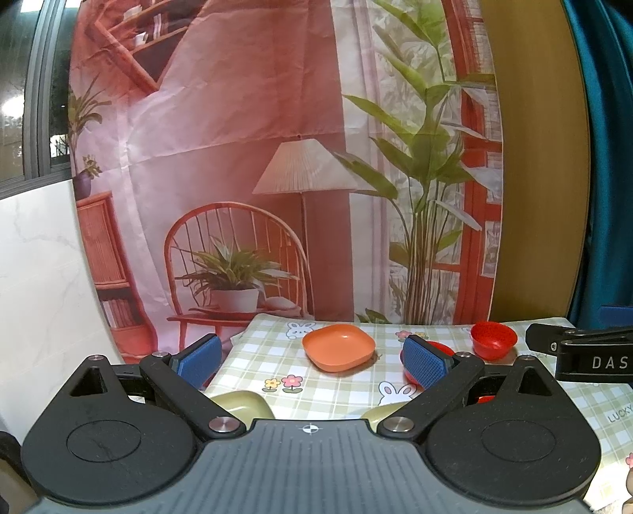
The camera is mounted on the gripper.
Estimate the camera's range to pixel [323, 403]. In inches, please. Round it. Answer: 20
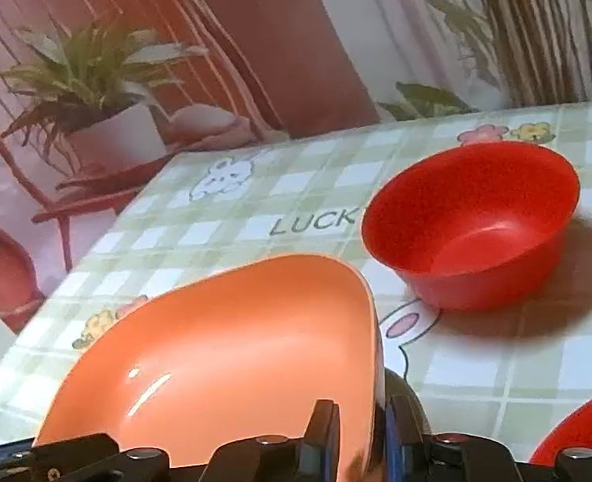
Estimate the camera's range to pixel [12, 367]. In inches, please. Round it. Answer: 18
